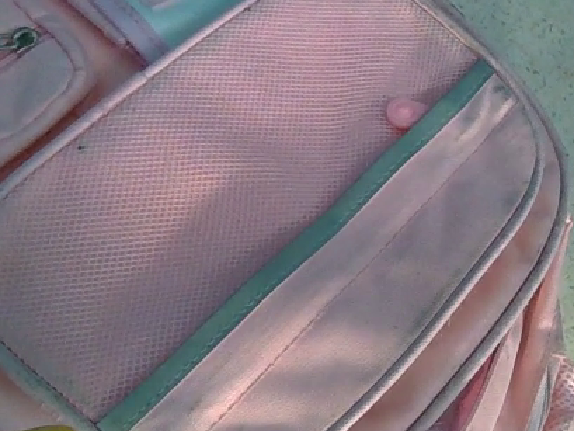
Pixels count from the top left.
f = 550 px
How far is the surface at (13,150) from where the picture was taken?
8.3 inches.

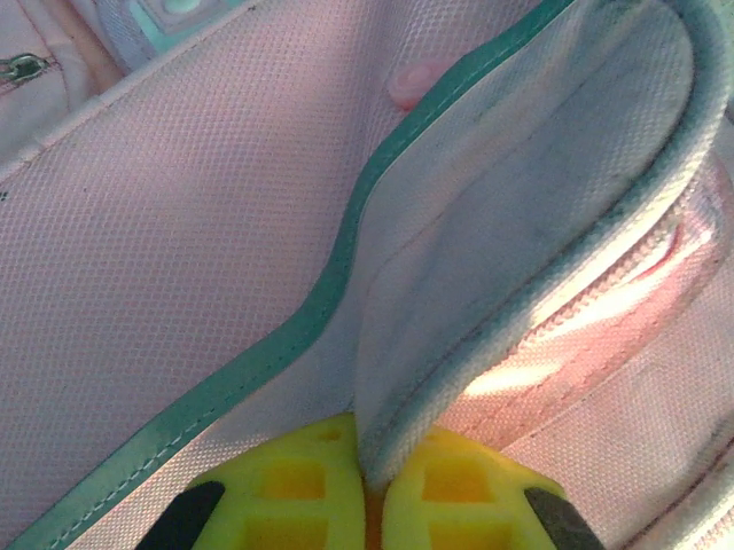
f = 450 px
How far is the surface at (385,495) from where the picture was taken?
2.4 inches.

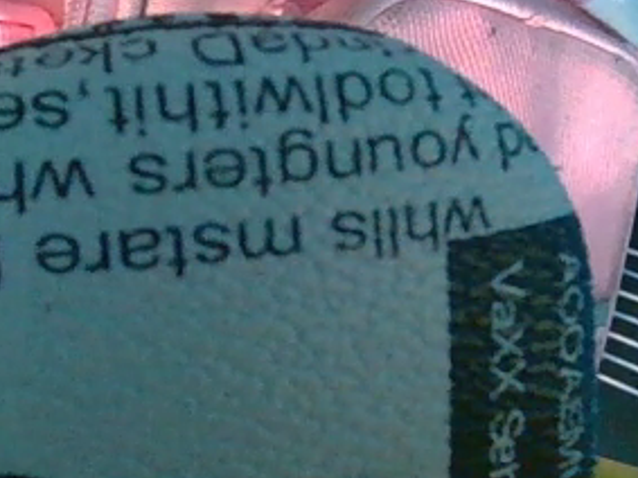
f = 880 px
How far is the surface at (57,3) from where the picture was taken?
7.0 inches.

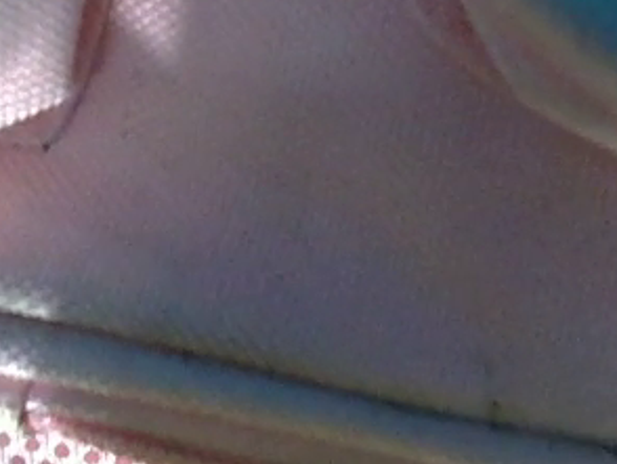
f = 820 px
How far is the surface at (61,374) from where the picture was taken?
2.8 inches.

